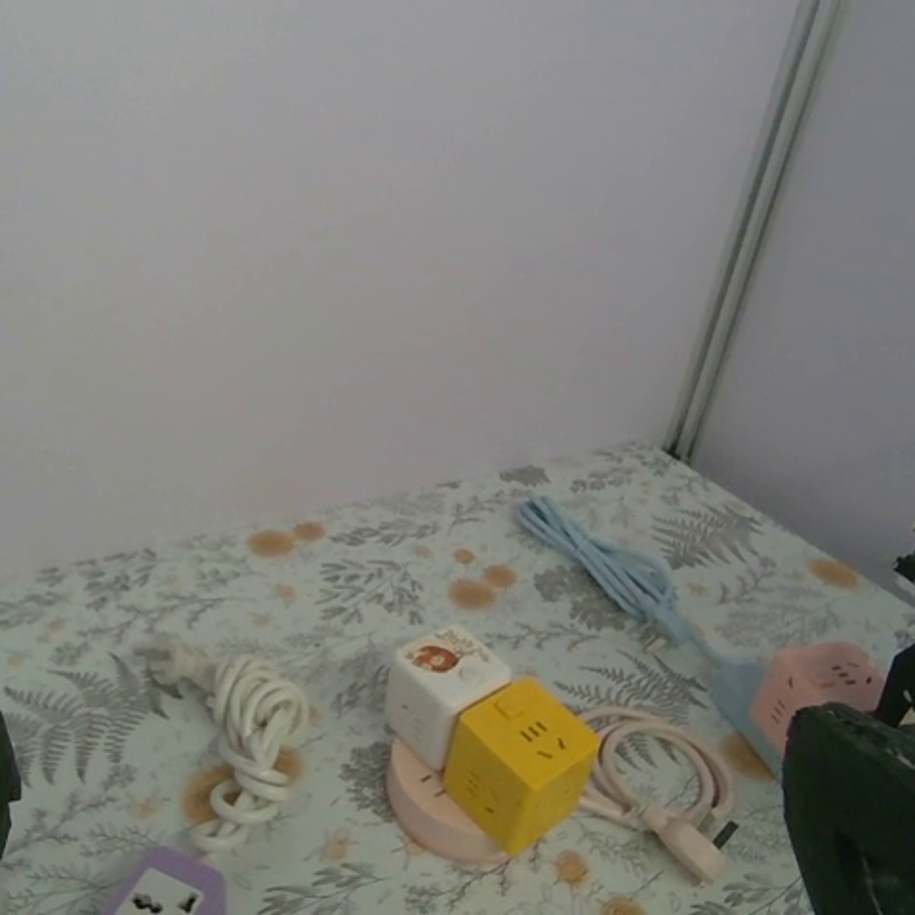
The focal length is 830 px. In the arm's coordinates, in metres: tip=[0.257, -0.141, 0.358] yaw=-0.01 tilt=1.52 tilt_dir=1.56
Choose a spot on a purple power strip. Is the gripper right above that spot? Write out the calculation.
Purple power strip: at (185, 877)
Spot straight below the gripper: below the image
Gap right in the image ≈ -0.068 m
Gap up in the image ≈ 0.199 m
Image right, in the arm's axes = (cos(yaw), sin(yaw)) = (cos(-0.01), sin(-0.01)) = (1.000, -0.010)
Image up, in the arm's axes = (-sin(yaw), cos(yaw)) = (0.010, 1.000)
Move = gap right × image right + gap up × image up = -0.068 × (1.000, -0.010) + 0.199 × (0.010, 1.000) = (-0.066, 0.200) m
Target = tip + move = (0.257, -0.141) + (-0.066, 0.200) = (0.191, 0.059) m
Distance to move = √((-0.066)² + 0.200²) = 0.211 m
Lined up (within 0.02 m)? 0.211 ≥ 0.02, so no
